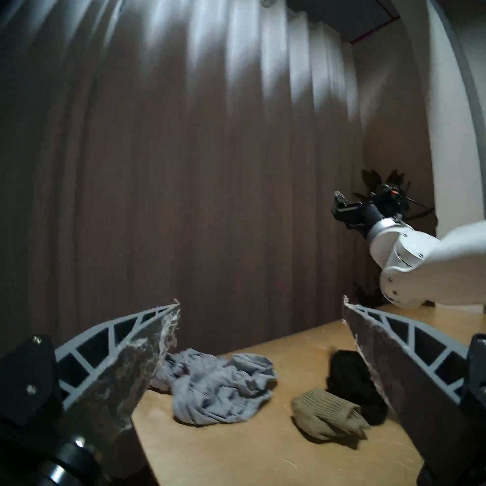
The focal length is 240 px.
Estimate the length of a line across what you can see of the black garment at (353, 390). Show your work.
Real span ≈ 13.2 cm
Endpoints: (334, 352), (370, 424)
Span in pixels = √((370 − 334)² + (424 − 352)²) = 80 px
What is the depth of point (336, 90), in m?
1.695
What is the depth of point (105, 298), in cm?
84.7
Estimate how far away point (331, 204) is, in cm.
159.2
